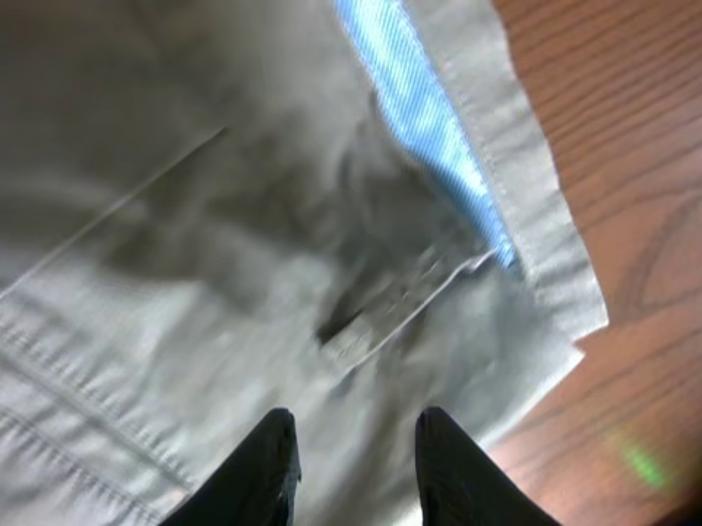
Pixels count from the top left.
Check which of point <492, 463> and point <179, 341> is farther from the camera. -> point <179, 341>
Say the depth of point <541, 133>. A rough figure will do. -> 153 mm
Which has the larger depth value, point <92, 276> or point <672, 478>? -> point <672, 478>
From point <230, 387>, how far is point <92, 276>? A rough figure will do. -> 50 mm
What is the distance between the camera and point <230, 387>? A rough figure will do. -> 145 mm
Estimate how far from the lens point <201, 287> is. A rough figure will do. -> 132 mm
